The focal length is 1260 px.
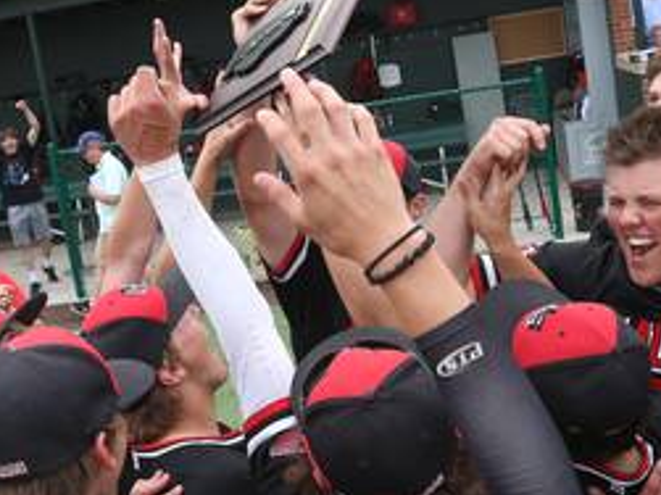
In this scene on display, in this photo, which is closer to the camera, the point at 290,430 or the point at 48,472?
the point at 48,472

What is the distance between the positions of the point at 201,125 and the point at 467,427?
0.91m

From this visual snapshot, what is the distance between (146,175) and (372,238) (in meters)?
1.16

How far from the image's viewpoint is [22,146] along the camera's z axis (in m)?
18.9

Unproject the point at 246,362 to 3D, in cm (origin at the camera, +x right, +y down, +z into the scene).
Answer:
(-20, 27, 297)

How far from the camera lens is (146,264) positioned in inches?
166

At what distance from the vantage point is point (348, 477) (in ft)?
7.19

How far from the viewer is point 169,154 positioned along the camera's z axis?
3048 mm

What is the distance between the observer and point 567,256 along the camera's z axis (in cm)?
393

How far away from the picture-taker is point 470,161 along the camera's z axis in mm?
2913

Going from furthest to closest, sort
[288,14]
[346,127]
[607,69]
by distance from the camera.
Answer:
[607,69]
[288,14]
[346,127]

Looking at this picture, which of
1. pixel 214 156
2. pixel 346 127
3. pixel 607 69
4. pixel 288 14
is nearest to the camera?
pixel 346 127

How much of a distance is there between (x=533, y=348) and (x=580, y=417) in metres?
0.16

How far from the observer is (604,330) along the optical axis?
2.61 metres

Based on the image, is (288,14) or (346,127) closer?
(346,127)

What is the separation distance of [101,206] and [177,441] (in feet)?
37.5

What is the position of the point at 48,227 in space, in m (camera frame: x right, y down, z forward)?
(-3.59, -0.26, 15.88)

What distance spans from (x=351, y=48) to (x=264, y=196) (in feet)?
55.5

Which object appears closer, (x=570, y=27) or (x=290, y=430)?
(x=290, y=430)

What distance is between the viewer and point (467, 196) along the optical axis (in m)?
2.95

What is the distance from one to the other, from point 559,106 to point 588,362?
1503cm

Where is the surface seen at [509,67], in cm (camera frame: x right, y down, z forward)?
(263, -269, 2006)

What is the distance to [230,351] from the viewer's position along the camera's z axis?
298 centimetres
